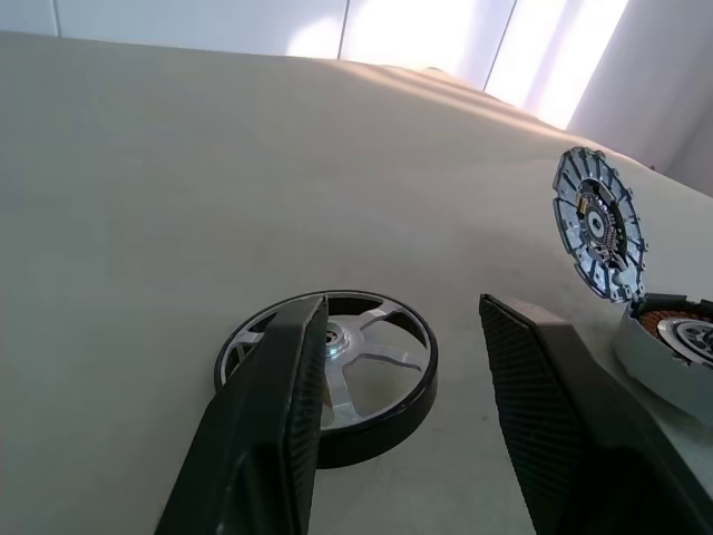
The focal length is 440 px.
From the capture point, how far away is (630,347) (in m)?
0.23

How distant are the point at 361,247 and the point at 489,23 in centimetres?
84.0

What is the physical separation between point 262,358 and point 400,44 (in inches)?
35.90

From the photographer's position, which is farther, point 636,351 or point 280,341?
point 636,351

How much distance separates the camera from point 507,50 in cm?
95.8

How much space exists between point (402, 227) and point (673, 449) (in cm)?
26.8

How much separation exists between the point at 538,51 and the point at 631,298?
36.84 inches

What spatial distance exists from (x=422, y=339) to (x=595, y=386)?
0.336 feet

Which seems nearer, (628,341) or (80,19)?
(628,341)

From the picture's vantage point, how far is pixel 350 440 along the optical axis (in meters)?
0.13

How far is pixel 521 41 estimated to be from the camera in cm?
96.0

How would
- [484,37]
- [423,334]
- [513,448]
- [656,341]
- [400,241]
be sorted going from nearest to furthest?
1. [513,448]
2. [423,334]
3. [656,341]
4. [400,241]
5. [484,37]

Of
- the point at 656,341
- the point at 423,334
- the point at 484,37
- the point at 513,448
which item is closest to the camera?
the point at 513,448

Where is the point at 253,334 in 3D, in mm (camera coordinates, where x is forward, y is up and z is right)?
(171, -25, -42)

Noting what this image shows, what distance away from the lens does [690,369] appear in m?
0.21

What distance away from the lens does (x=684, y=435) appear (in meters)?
0.21

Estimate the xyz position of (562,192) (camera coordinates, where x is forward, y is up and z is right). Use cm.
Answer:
(25.2, 4.5, 11.5)

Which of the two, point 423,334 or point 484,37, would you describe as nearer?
point 423,334

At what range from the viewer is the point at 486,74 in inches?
37.91

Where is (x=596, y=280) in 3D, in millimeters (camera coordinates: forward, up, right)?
(240, -5, 128)

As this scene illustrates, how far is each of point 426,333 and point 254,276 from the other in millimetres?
115

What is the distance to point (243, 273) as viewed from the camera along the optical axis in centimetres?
24.3

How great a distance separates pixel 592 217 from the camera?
0.26m
